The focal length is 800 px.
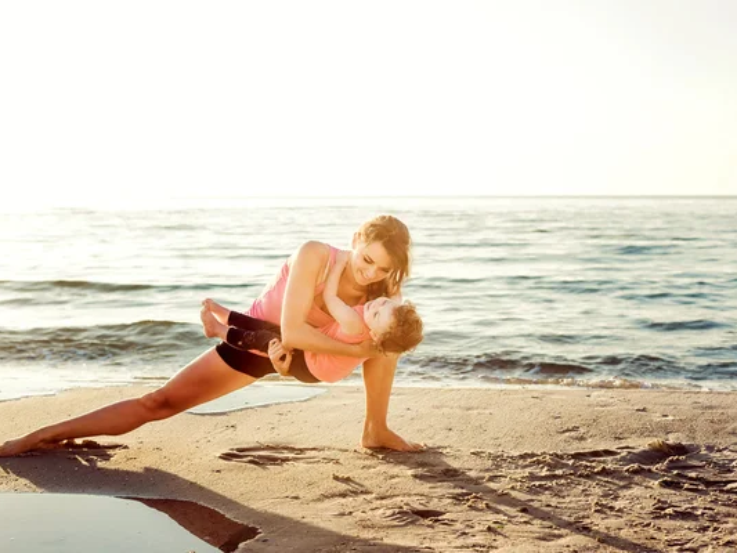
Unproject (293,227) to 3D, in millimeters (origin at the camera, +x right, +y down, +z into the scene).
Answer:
(-3597, -2363, 38269)

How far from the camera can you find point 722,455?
4884 mm

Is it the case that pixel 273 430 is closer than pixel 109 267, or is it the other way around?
pixel 273 430

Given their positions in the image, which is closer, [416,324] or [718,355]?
[416,324]

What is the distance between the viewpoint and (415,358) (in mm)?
9391

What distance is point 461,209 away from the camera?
68861 mm

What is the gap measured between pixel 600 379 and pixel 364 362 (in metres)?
4.44

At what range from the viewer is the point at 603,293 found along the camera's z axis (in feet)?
51.4

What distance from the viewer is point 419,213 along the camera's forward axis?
58523mm

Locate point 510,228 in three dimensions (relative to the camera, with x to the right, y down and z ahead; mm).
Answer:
(6423, -2152, 35993)

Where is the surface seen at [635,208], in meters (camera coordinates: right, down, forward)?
(23.53, -6.04, 70.50)

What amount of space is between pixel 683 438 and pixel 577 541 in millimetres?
2155

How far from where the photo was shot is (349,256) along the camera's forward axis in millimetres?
4440

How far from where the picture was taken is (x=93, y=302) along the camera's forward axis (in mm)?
14202

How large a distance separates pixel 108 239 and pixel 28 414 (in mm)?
23533

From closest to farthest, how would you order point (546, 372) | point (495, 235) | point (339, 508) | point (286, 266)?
point (339, 508), point (286, 266), point (546, 372), point (495, 235)

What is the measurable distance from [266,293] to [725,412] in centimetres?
364

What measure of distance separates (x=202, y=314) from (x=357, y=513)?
61.0 inches

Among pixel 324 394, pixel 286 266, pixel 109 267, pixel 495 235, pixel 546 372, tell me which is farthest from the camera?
pixel 495 235

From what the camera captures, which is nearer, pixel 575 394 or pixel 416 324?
pixel 416 324

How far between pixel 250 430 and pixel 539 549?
2.63m

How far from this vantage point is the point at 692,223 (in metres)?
40.4

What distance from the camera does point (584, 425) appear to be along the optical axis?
5.61 meters
